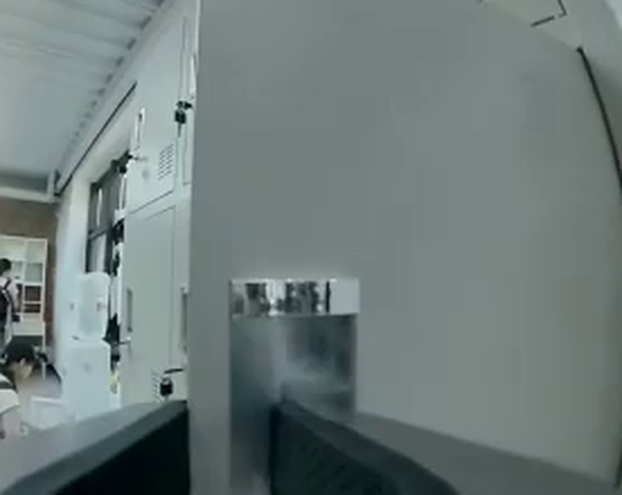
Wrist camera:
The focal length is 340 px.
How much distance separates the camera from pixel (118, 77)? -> 209.7 centimeters
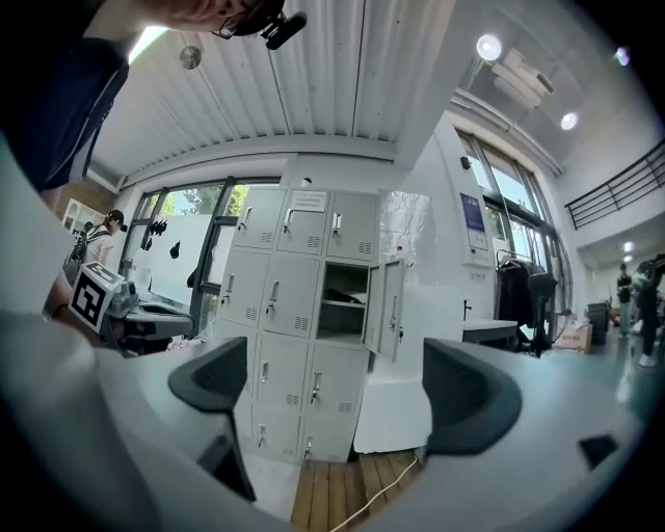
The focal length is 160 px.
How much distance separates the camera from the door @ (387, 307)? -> 64.6 centimeters
